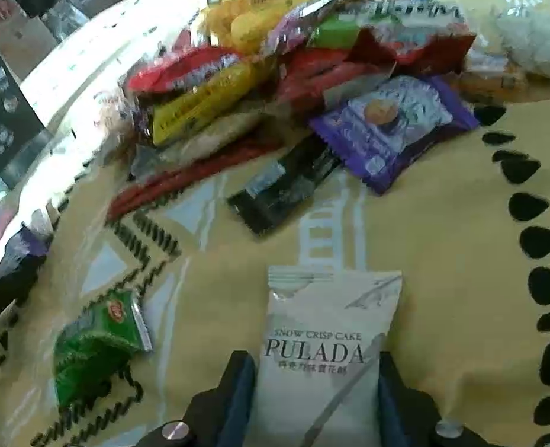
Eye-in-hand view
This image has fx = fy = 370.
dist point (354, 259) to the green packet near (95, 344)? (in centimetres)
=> about 11.2 cm
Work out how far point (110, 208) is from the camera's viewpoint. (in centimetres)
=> about 24.2 cm
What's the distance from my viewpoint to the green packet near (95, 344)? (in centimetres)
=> about 13.3 cm
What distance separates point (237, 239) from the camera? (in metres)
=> about 0.170 m
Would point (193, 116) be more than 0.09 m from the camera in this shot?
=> yes
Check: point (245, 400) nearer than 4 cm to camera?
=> no
